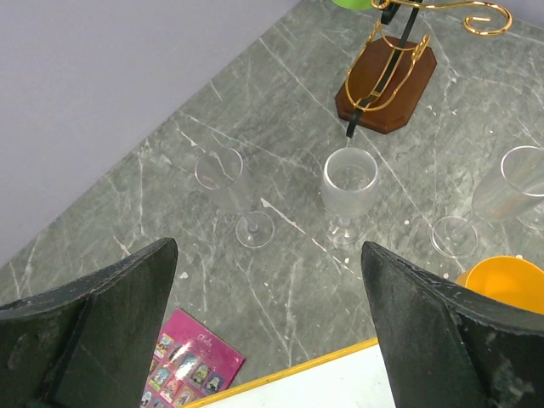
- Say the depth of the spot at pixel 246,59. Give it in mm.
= 703
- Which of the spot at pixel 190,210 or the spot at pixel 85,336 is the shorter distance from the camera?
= spot at pixel 85,336
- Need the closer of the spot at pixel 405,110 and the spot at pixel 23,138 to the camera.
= spot at pixel 23,138
